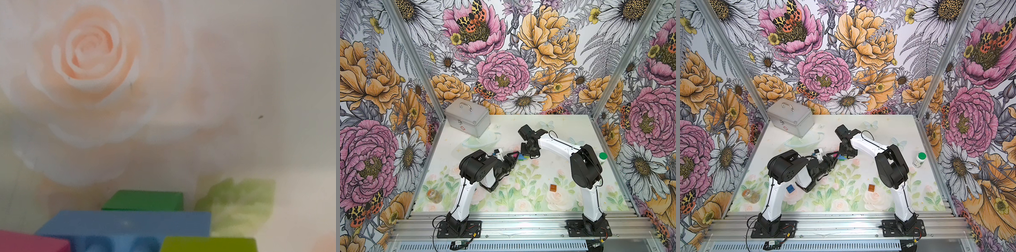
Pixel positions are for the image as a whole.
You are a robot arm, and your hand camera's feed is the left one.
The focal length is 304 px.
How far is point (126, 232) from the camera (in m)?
0.118
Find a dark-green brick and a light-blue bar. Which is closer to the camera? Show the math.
Dark-green brick: at (143, 201), depth ≈ 14.0 cm
Light-blue bar: at (120, 235), depth ≈ 11.7 cm
Comparison: 11.7 < 14.0
Answer: light-blue bar
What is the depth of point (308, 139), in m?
0.134
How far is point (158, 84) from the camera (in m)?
0.139
